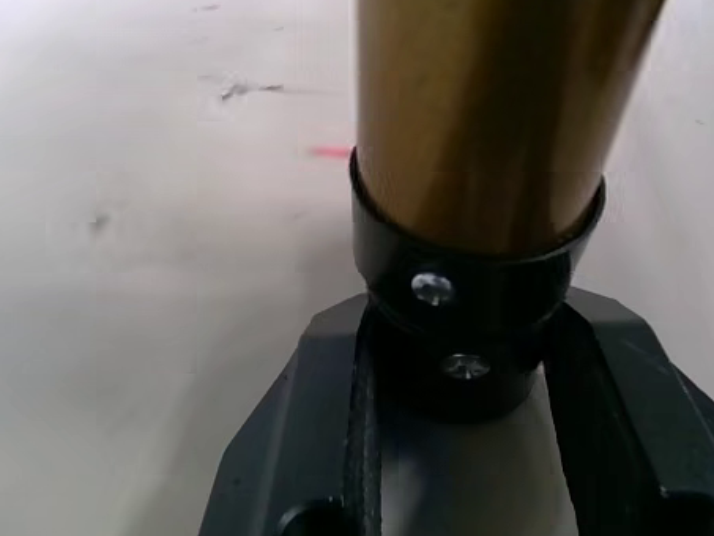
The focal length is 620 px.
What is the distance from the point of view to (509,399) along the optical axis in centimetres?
8.9

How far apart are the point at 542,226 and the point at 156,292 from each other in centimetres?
6.9

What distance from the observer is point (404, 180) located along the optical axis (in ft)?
0.207

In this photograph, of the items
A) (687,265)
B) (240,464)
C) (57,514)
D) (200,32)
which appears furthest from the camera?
(200,32)

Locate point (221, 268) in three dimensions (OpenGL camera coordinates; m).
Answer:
(-0.024, 0.000, -0.111)

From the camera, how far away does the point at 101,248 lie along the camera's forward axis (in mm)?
114

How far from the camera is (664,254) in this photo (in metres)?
0.116

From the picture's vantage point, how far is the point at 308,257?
113mm

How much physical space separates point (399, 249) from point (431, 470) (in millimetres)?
38

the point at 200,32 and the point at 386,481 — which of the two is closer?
the point at 386,481

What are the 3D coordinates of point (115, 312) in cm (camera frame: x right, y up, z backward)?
(-3.9, -0.7, -10.5)

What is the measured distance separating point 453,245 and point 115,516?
58mm

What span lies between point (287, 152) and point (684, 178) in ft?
0.282

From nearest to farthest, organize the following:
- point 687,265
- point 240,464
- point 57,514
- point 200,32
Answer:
point 240,464, point 57,514, point 687,265, point 200,32

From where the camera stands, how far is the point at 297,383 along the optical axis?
0.232 ft

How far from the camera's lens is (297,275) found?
0.364ft

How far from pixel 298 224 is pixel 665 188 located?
0.256 ft

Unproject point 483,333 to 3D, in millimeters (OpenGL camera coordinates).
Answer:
(15, -8, -74)

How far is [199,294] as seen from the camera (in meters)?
0.108

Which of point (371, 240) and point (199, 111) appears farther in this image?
point (199, 111)

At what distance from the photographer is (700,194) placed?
12.7cm

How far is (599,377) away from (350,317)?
0.032 metres

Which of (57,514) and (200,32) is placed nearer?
(57,514)
